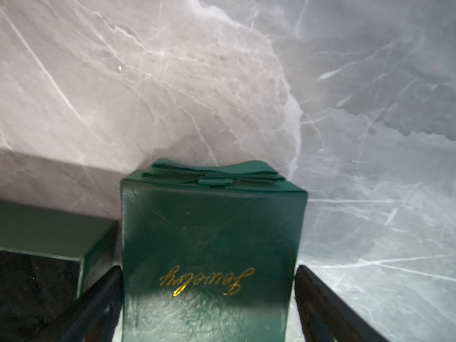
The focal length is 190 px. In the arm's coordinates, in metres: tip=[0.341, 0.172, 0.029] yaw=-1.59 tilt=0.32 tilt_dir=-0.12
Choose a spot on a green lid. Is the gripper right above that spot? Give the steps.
Green lid: at (211, 237)
Going straight down, the gripper lands at: (210, 276)
Error right in the picture ~ 0.000 m
Error up in the picture ~ 0.021 m
Picture right, in the arm's axes = (cos(yaw), sin(yaw)) = (cos(-1.59), sin(-1.59)) = (-0.019, -1.000)
Picture up, in the arm's axes = (-sin(yaw), cos(yaw)) = (1.000, -0.019)
Move = error right * picture right + error up * picture up = 0.000 * (-0.019, -1.000) + 0.021 * (1.000, -0.019) = (0.021, 0.000) m
New position = tip + move = (0.341, 0.172) + (0.021, 0.000) = (0.362, 0.172) m
Distance to move = sqrt(0.021**2 + 0.000**2) = 0.021 m
Lined up (within 0.02 m)? 0.021 >= 0.02, so no
